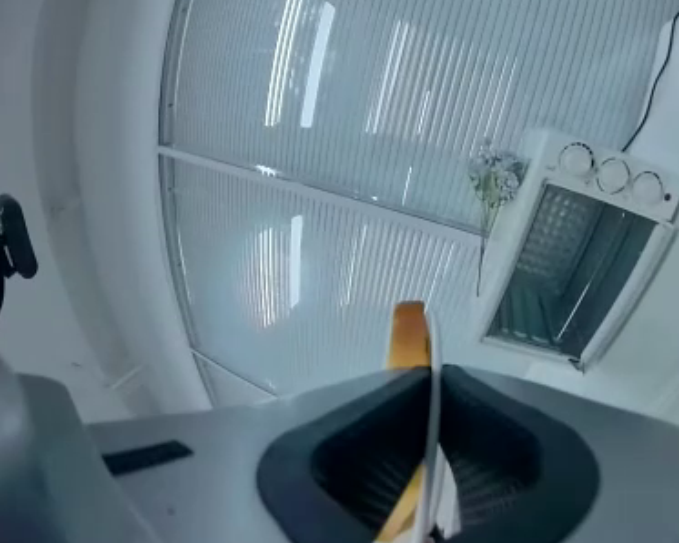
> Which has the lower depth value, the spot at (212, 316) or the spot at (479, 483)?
The spot at (479, 483).
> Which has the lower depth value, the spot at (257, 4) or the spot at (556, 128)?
The spot at (556, 128).
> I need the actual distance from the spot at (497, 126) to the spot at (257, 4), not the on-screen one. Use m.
It comes to 0.840 m.
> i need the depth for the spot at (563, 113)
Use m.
Roughly 0.426 m from the viewpoint.
